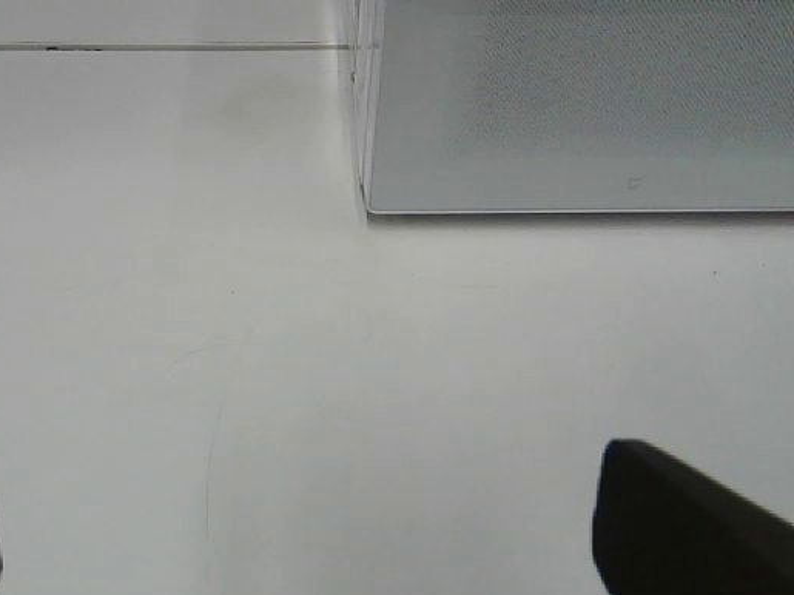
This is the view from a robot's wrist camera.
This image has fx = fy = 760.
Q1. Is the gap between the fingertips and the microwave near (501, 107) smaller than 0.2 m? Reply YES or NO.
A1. NO.

